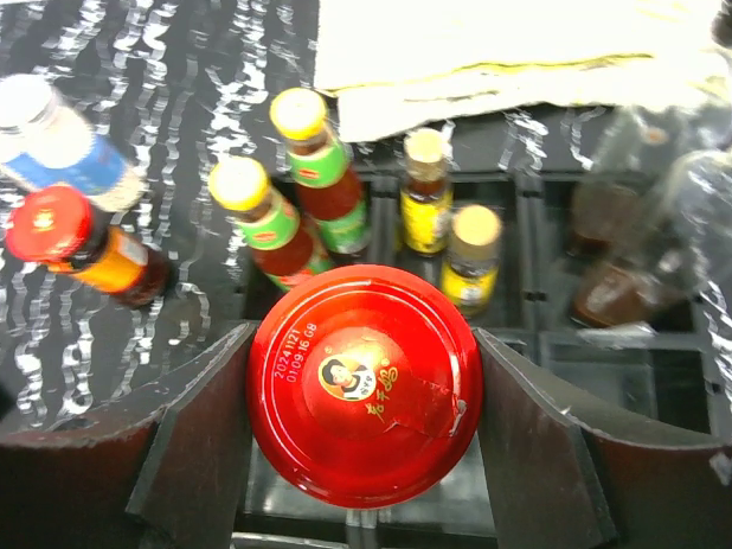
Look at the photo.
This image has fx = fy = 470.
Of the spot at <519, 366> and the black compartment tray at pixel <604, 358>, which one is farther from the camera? The black compartment tray at pixel <604, 358>
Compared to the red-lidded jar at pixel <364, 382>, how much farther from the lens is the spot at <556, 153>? Roughly 36.7 centimeters
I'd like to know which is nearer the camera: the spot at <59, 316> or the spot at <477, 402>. The spot at <477, 402>
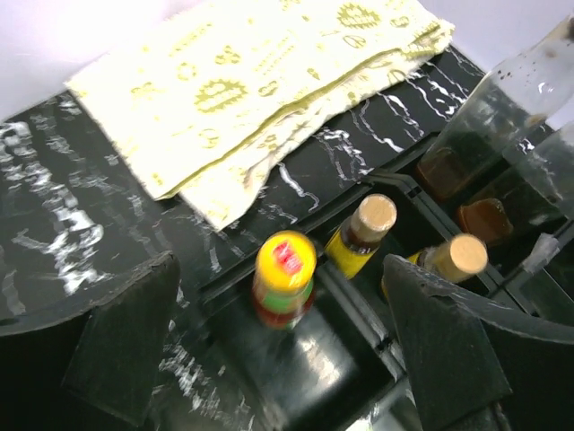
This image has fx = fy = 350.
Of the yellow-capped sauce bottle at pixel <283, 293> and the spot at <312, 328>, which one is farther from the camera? The spot at <312, 328>
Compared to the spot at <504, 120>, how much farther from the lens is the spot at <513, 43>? Roughly 24.6 centimeters
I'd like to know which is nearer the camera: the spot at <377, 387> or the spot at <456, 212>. The spot at <377, 387>
